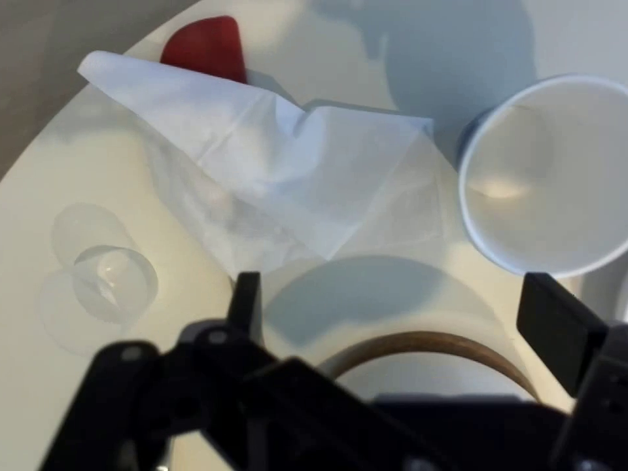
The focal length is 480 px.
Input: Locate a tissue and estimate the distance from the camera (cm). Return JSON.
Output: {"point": [295, 157], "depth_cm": 33}
